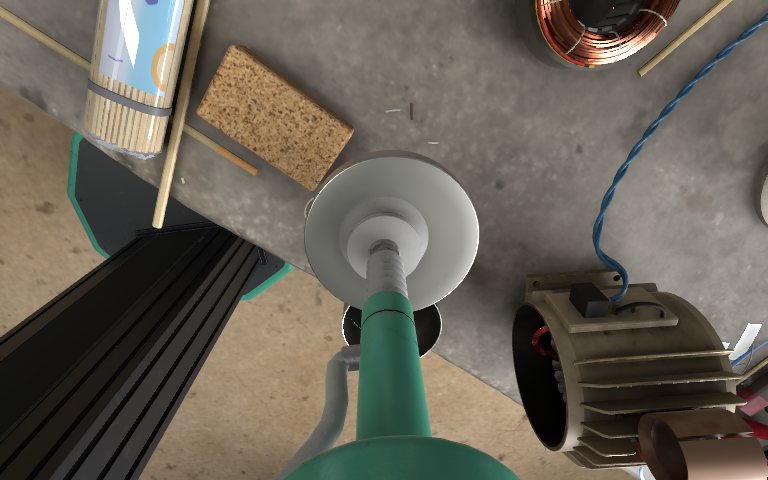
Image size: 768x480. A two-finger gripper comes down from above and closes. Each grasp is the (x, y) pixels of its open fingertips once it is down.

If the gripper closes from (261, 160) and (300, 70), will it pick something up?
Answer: Yes

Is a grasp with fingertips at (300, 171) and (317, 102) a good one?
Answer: No

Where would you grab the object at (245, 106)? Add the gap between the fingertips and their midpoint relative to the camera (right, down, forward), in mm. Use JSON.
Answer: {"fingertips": [[257, 159], [308, 74]], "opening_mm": 85, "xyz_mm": [-87, -103, 325]}

